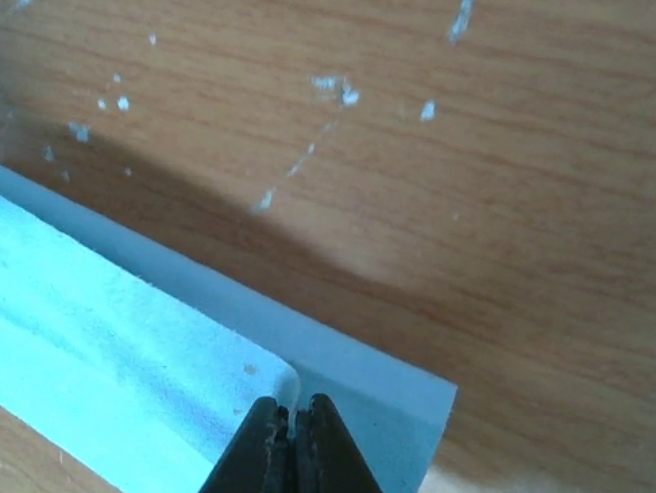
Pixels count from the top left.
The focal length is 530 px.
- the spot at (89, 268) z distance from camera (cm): 12
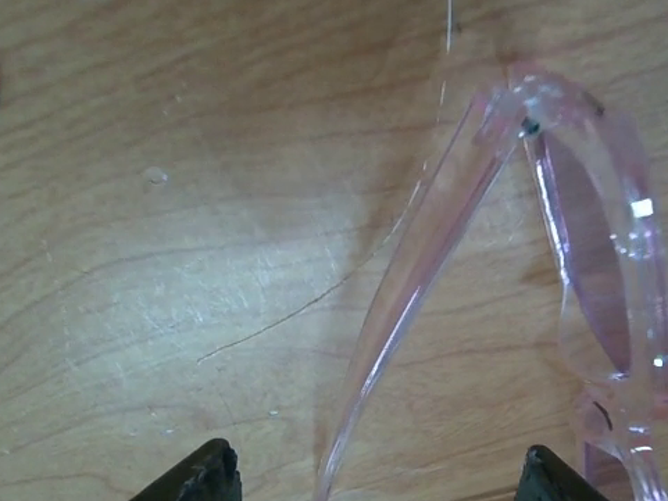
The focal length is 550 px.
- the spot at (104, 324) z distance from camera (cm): 14
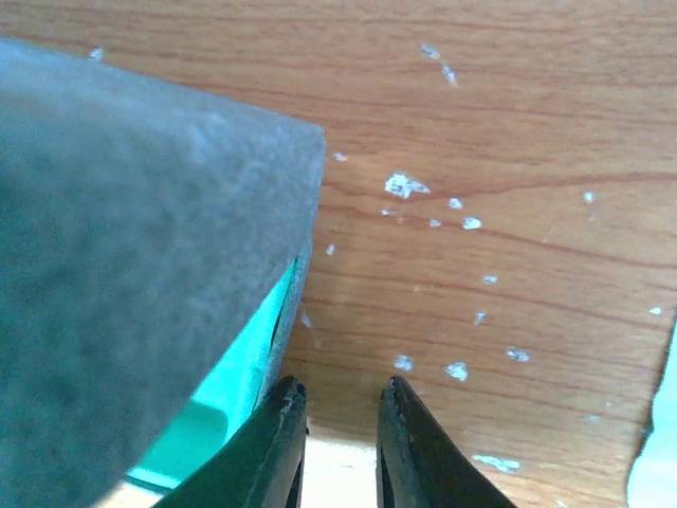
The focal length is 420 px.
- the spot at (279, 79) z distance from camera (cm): 9
